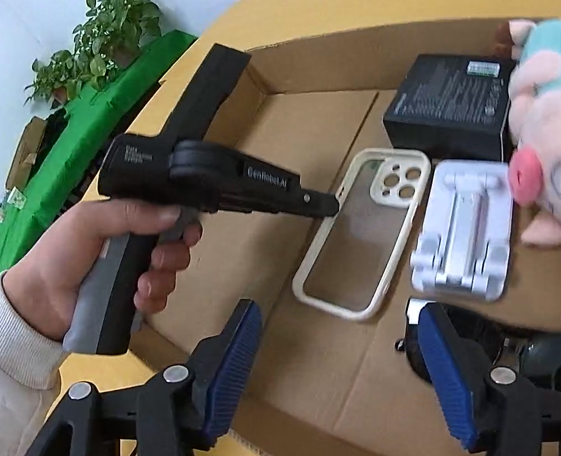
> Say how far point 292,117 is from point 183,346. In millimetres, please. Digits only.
276
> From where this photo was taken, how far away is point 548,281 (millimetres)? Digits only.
180
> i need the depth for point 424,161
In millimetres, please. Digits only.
258
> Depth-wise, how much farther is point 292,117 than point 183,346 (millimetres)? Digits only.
83
